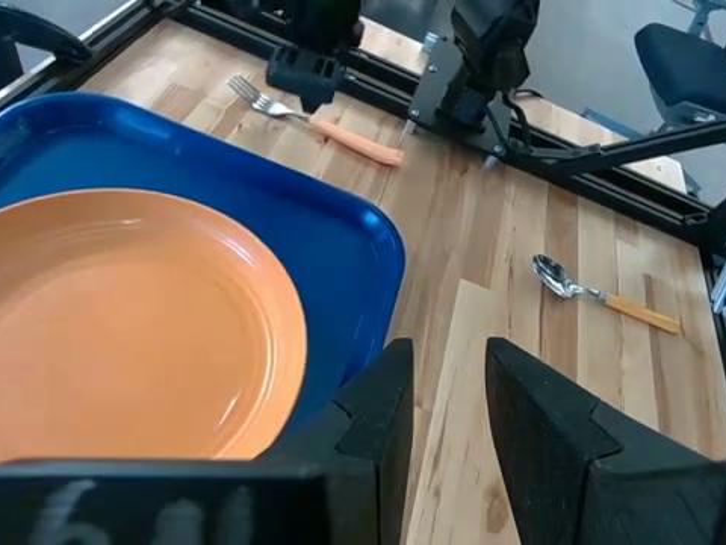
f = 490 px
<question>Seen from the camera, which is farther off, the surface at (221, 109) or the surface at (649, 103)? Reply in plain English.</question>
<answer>That would be the surface at (649, 103).</answer>
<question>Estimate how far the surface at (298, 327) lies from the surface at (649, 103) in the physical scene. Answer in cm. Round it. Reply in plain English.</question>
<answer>Somewhere around 256 centimetres.</answer>
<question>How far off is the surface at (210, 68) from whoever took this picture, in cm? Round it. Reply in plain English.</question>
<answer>Approximately 57 centimetres.</answer>
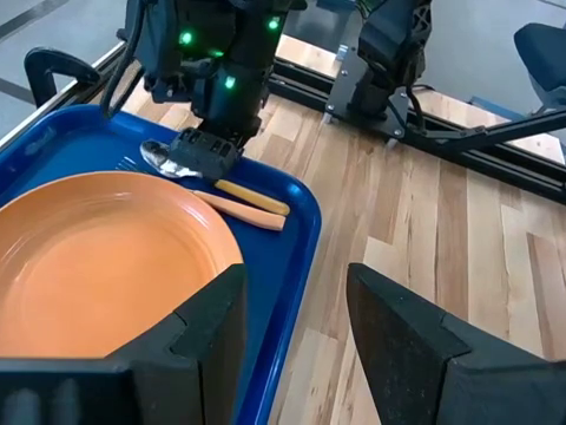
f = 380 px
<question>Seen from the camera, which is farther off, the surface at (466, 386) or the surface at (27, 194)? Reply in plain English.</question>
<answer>That would be the surface at (27, 194).</answer>
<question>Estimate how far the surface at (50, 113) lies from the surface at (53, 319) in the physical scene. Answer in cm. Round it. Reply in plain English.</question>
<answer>Somewhere around 25 centimetres.</answer>
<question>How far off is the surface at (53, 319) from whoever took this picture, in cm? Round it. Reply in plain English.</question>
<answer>Approximately 33 centimetres.</answer>
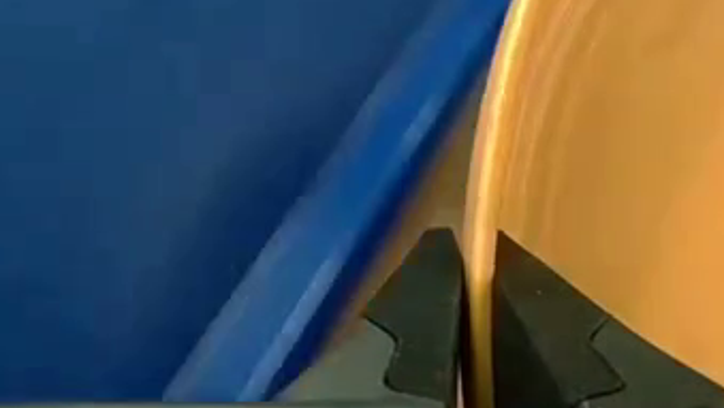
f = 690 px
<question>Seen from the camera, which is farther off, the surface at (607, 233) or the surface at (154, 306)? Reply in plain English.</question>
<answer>That would be the surface at (154, 306).</answer>
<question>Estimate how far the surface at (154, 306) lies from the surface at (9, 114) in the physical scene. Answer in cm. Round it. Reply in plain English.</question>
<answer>Somewhere around 6 centimetres.</answer>
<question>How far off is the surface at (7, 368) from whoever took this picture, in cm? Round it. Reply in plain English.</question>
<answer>Approximately 17 centimetres.</answer>
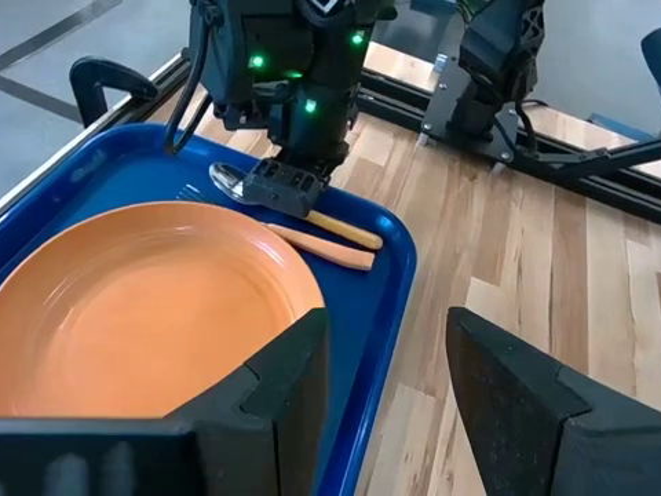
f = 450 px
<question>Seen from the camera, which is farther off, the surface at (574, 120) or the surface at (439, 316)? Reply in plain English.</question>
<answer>That would be the surface at (574, 120).</answer>
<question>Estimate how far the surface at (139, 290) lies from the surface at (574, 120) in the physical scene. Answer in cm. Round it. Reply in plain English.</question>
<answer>Somewhere around 68 centimetres.</answer>
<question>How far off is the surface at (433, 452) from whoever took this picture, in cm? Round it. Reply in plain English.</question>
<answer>Approximately 36 centimetres.</answer>
